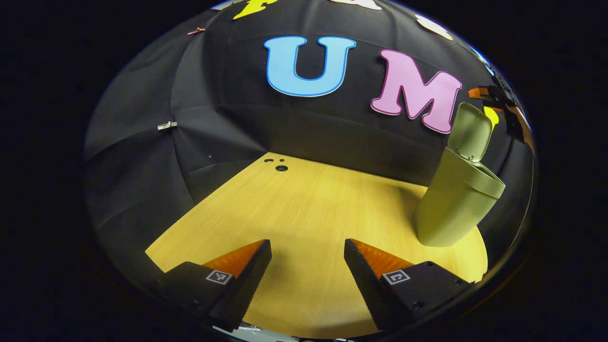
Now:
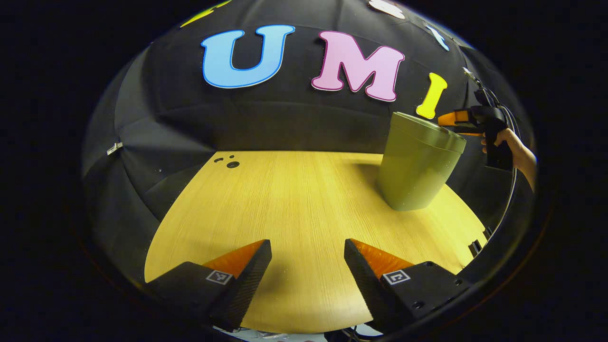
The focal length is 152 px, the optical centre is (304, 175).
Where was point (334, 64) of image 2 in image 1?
[394, 87]
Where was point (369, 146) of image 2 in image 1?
[415, 177]
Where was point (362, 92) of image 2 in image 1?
[418, 120]
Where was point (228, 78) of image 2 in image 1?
[291, 85]
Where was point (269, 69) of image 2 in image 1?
[331, 83]
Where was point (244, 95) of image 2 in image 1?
[305, 104]
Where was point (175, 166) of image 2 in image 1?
[224, 156]
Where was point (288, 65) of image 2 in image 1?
[348, 81]
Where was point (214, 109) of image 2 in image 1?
[274, 113]
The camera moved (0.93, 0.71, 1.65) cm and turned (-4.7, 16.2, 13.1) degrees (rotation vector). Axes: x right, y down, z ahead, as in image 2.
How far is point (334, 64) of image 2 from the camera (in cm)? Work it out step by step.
Match in image 1: (394, 87)
Lens distortion: too large to triangulate
Depth by eye ≈ 38.1 cm
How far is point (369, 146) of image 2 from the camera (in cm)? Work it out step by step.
Match in image 1: (415, 177)
Lens distortion: too large to triangulate
Depth by eye ≈ 63.6 cm
